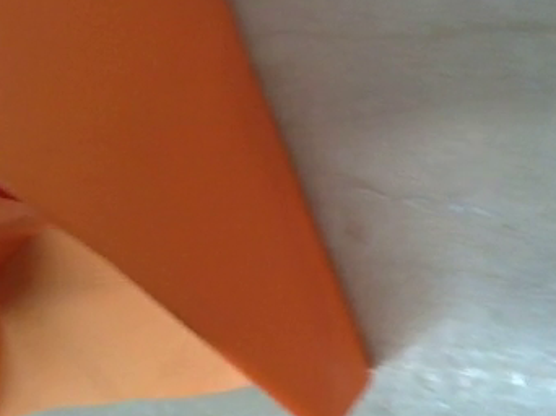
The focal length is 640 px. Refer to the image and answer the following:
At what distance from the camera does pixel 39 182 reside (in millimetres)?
91

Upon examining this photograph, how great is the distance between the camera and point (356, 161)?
5.07 inches

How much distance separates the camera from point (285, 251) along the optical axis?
12.3 cm

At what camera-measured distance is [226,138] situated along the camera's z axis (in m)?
0.119

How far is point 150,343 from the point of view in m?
0.183

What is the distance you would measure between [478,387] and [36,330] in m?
0.152

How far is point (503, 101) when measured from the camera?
0.356ft

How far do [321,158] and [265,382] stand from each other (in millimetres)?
48

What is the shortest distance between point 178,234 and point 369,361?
0.191ft

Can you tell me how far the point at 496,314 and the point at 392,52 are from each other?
5.2cm

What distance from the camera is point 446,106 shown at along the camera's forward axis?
11.5 centimetres

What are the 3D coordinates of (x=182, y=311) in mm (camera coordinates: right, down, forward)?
(-15, 16, 101)

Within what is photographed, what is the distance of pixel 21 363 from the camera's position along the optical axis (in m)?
0.227

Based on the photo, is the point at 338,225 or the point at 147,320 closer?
the point at 338,225

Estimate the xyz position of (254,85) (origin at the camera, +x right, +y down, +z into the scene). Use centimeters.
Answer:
(-0.5, -2.5, 13.2)

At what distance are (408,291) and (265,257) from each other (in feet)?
0.103

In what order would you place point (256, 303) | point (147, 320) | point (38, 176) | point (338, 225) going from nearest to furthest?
point (38, 176), point (256, 303), point (338, 225), point (147, 320)

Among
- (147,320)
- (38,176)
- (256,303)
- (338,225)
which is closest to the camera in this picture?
(38,176)

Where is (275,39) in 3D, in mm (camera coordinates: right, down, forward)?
(-1, -35, 133)

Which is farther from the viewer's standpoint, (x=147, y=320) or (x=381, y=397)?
(x=147, y=320)

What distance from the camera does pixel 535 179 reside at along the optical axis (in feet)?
0.357

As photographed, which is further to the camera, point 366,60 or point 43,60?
point 366,60

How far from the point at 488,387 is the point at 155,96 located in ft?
0.273
